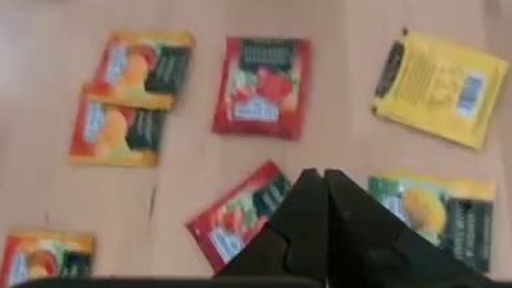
Q: If the photo were rotated 180 degrees, would the red sachet @ [265, 67] be to the right or left of the yellow sachet @ [444, 77]?
A: Right.
Q: Suppose the yellow sachet @ [444, 77] is pushed on its right side, camera view. Does it slide toward the red sachet @ [265, 67]?
A: Yes.
